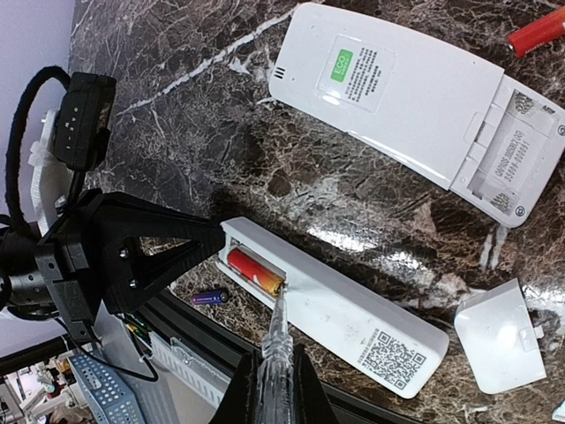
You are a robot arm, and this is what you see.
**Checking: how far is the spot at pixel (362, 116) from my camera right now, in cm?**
12.1 cm

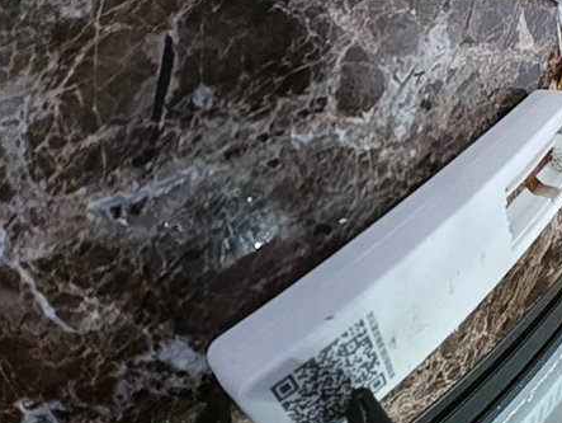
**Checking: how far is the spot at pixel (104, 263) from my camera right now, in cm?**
8.4 cm

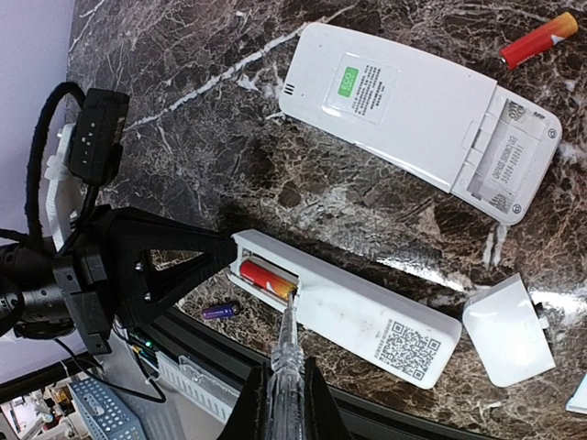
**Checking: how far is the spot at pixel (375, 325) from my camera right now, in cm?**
14.5 cm

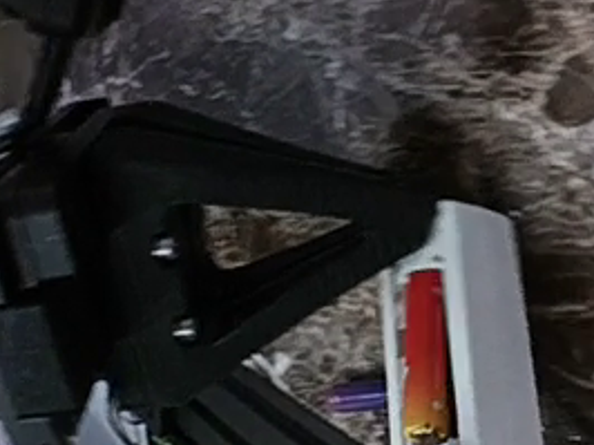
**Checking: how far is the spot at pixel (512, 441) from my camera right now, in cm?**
15.8 cm

